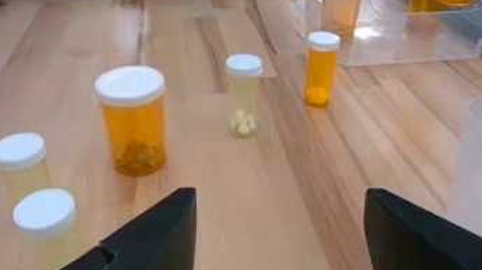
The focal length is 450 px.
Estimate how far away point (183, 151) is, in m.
0.35
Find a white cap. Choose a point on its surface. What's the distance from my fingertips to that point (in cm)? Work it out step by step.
Where the fingertips would meet: at (288, 204), depth: about 10.9 cm
White cap: at (130, 85), depth: about 29.9 cm
Forward = object depth - fingertip depth = 29.9 - 10.9 = 19.0 cm
Right of the fingertips: about -8.6 cm
Down from the fingertips: about -4.6 cm
Straight-line distance = sqrt(forward^2 + right^2 + down^2) = sqrt(19.0^2 + (-8.6)^2 + (-4.6)^2) = 21.4 cm
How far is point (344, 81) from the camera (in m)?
0.45
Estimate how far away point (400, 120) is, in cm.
39.4
